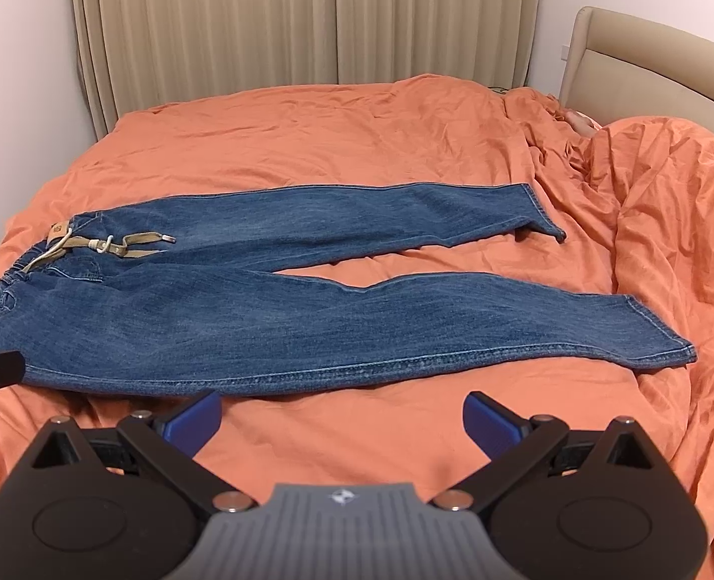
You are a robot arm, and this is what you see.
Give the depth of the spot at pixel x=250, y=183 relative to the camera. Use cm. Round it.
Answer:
71 cm
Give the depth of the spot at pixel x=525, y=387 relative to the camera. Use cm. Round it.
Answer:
23 cm
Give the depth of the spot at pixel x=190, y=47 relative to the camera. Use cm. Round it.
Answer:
151 cm
